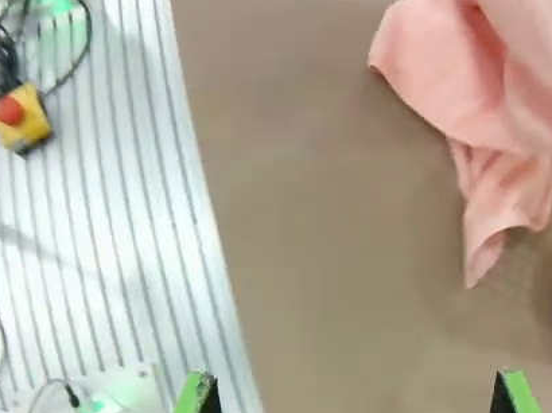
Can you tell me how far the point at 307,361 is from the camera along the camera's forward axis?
20.95 inches

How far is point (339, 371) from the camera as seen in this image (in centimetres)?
53.1

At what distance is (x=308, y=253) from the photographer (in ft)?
1.825

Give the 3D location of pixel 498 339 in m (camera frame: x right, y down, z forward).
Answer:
(0.279, 0.166, 0.551)

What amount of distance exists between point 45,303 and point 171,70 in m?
0.400

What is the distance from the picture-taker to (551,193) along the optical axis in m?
0.565

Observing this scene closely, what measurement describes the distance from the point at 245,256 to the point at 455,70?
13.36 inches

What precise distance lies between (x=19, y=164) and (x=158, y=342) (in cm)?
35.6

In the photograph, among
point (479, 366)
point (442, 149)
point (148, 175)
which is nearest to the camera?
point (479, 366)

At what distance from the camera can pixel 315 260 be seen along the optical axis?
0.555m

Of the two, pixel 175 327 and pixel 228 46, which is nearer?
pixel 228 46

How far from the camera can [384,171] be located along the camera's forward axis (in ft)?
1.908

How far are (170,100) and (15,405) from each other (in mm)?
515

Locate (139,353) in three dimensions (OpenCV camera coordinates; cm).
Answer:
(-19.8, 20.2, 65.1)

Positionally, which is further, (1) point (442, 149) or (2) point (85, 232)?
(2) point (85, 232)

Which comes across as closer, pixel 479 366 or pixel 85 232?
pixel 479 366

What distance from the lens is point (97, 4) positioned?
2.502ft

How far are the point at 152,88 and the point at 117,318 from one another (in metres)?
0.349

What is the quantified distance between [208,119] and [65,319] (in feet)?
1.164

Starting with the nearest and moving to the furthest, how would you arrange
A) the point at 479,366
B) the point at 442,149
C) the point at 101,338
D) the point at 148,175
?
the point at 479,366 → the point at 442,149 → the point at 101,338 → the point at 148,175

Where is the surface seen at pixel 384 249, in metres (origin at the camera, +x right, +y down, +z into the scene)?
(0.127, 0.050, 0.563)

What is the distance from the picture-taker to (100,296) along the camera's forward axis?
26.15 inches

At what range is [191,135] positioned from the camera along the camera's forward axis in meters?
0.720
